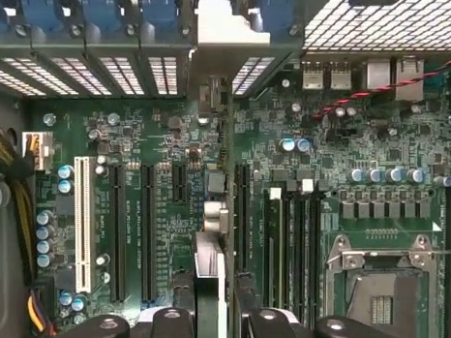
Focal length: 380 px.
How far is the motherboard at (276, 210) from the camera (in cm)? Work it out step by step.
Real size: about 27.2 cm
Edges: (37, 212), (446, 210)
Size in the image = sqrt((446 - 37)^2 + (212 - 210)^2) = 409 px
Distance from the camera = focal length * real size / size in the image = 380 * 27.2 / 409 = 25.3 cm
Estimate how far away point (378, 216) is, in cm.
24.8
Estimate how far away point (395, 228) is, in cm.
25.5
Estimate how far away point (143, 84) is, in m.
0.211
